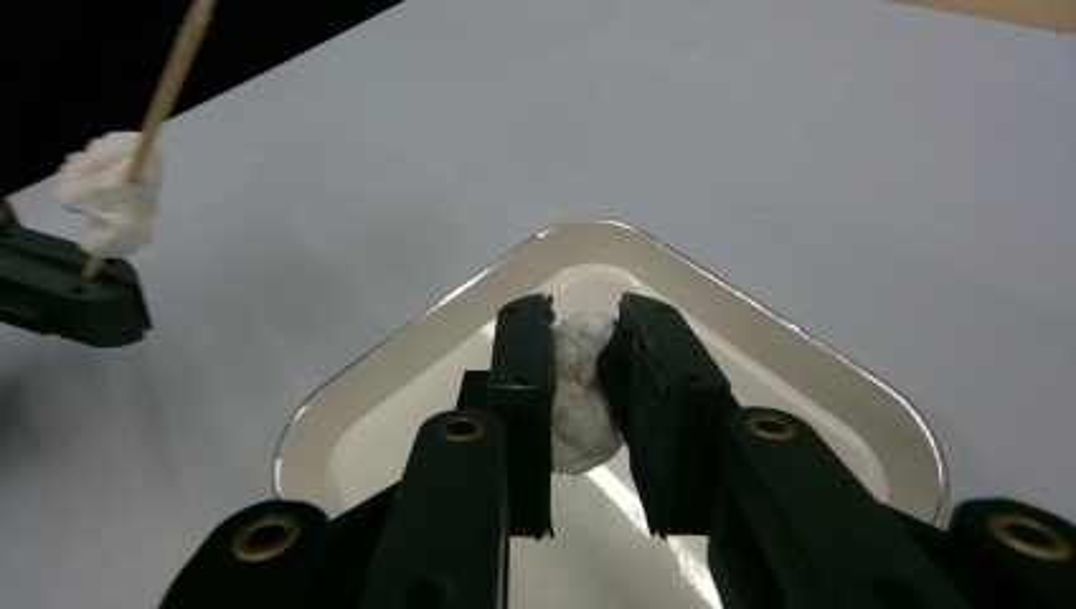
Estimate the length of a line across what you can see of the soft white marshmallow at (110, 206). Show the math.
Physical size ≈ 3.0 cm
Edge pixels: (110, 135), (110, 257)
Apparent size = 257 − 135 = 122 px
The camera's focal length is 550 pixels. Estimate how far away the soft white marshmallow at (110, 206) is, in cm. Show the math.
Distance from the camera = focal length × physical size / apparent size = 550 × 3.0 / 122 = 13.5 cm
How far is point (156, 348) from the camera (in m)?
0.25
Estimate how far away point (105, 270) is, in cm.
15.4
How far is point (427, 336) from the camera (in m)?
0.20
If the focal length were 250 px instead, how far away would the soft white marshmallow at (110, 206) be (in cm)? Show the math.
Distance from the camera = focal length × physical size / apparent size = 250 × 3.0 / 122 = 6.1 cm
